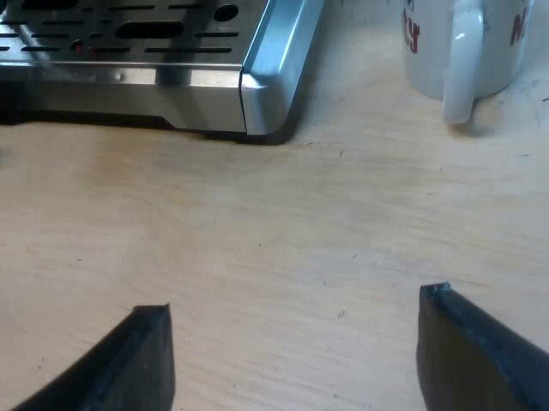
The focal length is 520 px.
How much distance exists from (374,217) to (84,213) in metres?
0.206

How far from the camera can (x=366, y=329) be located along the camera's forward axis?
11.45 inches

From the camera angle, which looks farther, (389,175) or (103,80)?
(103,80)

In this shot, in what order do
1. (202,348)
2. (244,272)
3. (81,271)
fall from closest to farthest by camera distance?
(202,348) < (244,272) < (81,271)

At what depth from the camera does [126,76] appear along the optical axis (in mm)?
369

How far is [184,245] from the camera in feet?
1.136

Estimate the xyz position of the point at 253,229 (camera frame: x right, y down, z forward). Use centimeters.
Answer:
(-1.9, 0.9, 34.3)

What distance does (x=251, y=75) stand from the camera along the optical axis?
34.2cm

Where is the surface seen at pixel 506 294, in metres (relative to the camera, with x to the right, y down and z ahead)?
(0.122, 0.043, 0.287)

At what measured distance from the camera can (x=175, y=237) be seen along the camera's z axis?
35.1cm

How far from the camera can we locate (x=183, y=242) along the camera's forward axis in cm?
34.8

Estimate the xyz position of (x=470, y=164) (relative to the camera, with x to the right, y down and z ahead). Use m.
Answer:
(0.120, -0.032, 0.337)

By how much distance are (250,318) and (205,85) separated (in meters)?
0.156

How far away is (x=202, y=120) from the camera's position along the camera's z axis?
14.61 inches

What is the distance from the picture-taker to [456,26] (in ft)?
0.963

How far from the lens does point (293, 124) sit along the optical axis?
15.23 inches

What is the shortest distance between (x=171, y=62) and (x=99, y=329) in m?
0.183

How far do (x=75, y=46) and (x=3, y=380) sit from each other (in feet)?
0.789

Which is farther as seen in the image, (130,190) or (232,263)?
(130,190)

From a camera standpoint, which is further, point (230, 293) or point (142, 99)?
point (142, 99)

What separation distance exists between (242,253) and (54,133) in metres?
0.210

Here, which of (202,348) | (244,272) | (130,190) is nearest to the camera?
(202,348)
